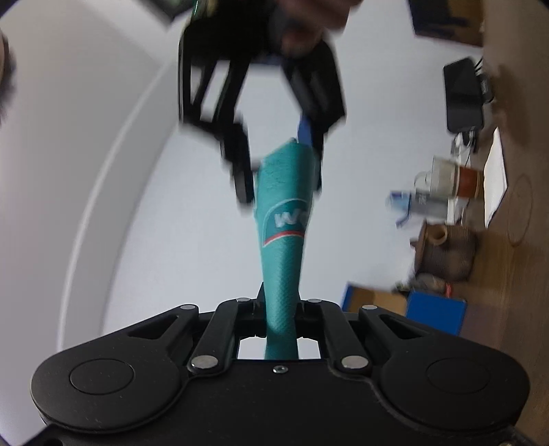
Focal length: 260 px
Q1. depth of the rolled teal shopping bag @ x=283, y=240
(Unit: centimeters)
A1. 11

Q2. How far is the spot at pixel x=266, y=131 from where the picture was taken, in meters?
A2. 1.07

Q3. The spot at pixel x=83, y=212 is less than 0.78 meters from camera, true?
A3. no

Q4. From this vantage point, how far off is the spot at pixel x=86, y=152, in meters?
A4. 1.23

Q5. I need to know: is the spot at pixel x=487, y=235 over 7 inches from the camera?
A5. yes

